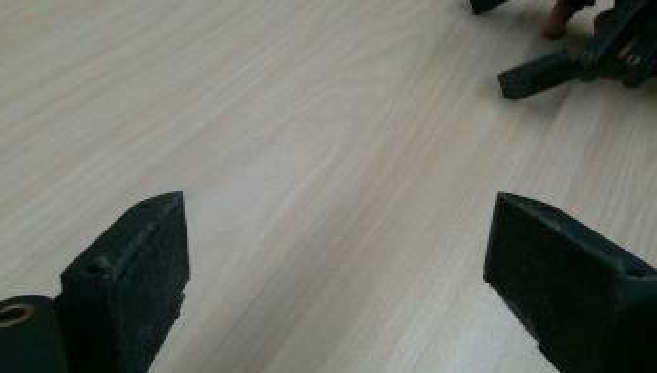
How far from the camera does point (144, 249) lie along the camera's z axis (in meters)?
0.072

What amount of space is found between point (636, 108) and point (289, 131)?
0.263 metres

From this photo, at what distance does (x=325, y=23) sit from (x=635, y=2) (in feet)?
0.594

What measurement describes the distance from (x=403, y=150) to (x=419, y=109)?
0.036 m

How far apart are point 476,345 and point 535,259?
0.126 meters

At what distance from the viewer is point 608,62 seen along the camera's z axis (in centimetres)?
24.9

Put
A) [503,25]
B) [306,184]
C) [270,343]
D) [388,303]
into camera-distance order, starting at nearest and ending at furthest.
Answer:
[270,343] → [388,303] → [306,184] → [503,25]

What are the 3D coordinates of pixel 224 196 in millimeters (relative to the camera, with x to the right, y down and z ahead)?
(-52, 5, 202)

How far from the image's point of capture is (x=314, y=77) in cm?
25.8

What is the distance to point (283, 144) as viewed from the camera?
226 mm

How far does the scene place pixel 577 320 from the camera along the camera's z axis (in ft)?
0.250

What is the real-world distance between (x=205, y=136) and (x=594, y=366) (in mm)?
191

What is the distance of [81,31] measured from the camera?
234 millimetres

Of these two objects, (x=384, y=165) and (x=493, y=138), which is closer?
(x=384, y=165)

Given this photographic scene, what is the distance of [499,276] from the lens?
9.8 centimetres

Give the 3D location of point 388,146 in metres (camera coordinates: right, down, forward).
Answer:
(0.034, -0.023, 0.243)

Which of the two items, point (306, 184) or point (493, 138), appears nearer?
point (306, 184)

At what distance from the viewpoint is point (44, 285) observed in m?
0.162

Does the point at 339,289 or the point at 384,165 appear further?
the point at 384,165

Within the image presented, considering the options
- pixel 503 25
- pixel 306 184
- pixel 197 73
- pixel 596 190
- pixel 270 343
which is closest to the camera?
pixel 270 343

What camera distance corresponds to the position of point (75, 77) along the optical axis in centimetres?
21.6

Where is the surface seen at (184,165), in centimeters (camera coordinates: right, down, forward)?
(-7.3, -1.1, 20.5)

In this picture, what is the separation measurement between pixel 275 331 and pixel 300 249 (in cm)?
4.0
